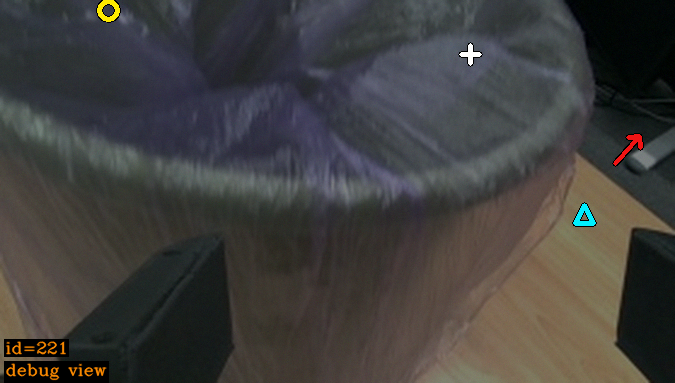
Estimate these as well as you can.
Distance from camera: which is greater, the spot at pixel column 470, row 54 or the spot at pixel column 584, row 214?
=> spot at pixel column 584, row 214
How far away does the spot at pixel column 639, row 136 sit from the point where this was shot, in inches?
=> 66.0
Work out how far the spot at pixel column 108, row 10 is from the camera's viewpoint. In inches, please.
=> 7.6
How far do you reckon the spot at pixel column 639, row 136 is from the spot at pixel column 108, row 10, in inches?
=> 72.4
